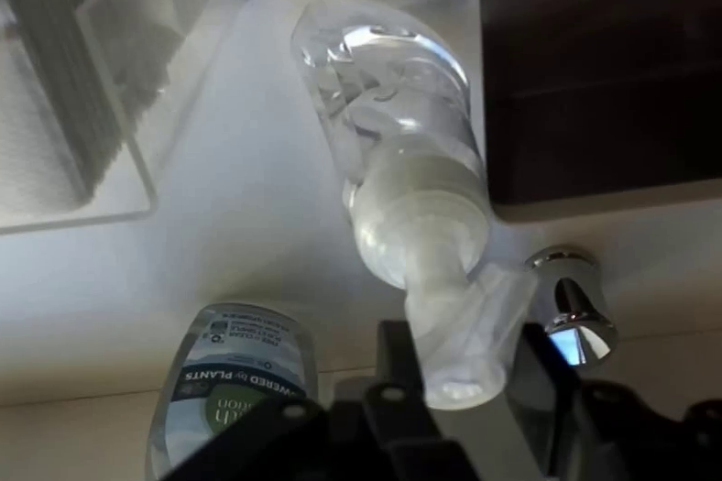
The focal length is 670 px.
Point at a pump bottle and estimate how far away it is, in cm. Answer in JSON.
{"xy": [388, 103], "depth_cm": 24.0}
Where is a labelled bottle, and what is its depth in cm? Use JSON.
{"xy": [236, 381], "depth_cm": 36.1}
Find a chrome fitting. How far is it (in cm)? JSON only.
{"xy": [574, 307], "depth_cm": 35.3}
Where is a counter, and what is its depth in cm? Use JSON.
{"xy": [223, 185], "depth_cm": 36.1}
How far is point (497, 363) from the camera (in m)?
0.163
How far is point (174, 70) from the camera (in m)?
0.220
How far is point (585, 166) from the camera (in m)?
0.413
